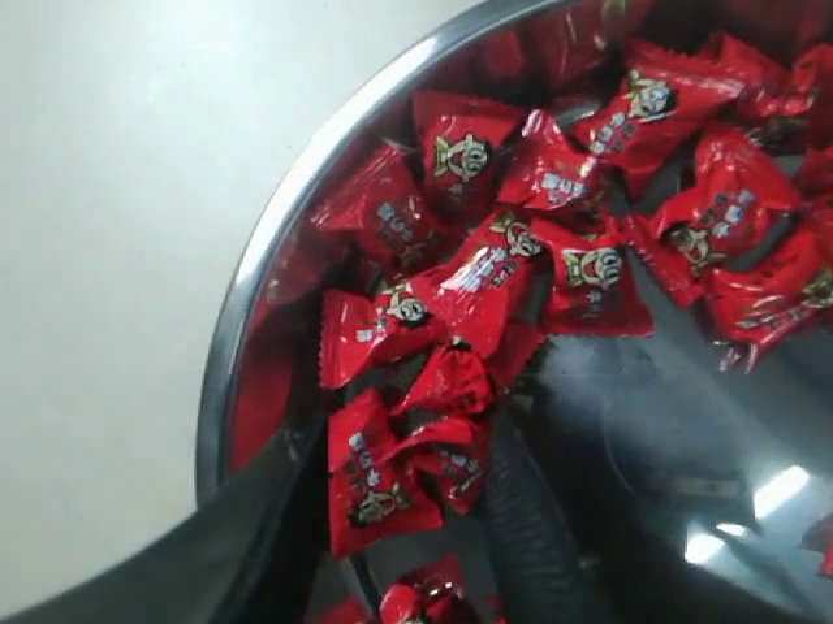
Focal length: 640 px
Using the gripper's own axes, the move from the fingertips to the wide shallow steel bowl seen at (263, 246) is 38mm left, 23mm up and 58mm forward.
